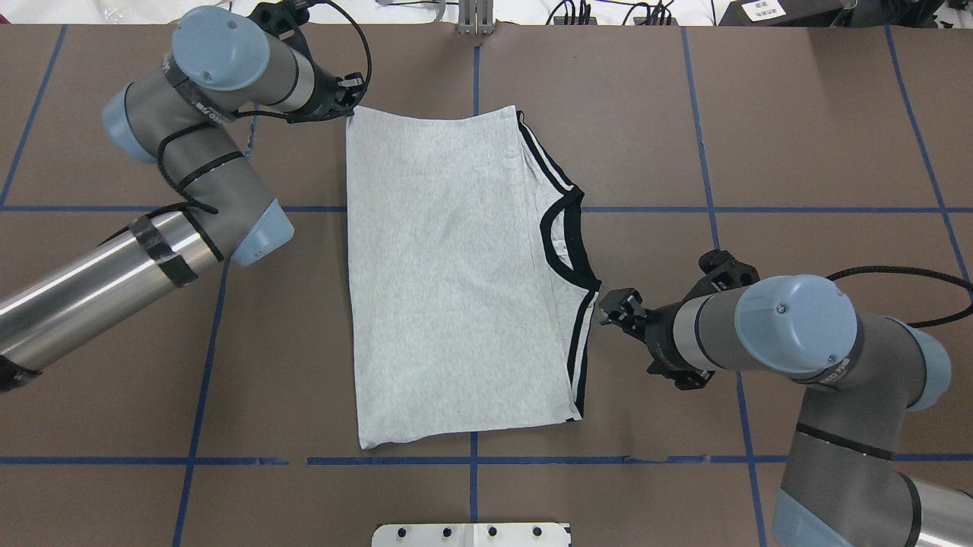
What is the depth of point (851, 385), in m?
0.446
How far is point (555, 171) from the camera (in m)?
0.925
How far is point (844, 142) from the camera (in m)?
0.960
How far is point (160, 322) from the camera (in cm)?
82.4
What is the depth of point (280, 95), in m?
0.592
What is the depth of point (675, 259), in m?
0.870
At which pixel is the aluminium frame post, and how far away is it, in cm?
(475, 17), 99.1 cm
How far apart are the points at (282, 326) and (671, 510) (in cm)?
63.0
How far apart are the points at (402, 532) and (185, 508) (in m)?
0.304
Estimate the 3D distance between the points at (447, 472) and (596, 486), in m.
0.210
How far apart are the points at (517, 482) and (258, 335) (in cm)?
44.8
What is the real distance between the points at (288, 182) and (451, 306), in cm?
35.9
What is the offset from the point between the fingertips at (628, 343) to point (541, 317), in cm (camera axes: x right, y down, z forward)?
-10.7, -2.5, 10.3
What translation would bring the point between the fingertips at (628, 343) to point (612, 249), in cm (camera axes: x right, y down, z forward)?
1.4, -13.3, 15.6
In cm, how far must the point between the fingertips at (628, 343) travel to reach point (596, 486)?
21.0
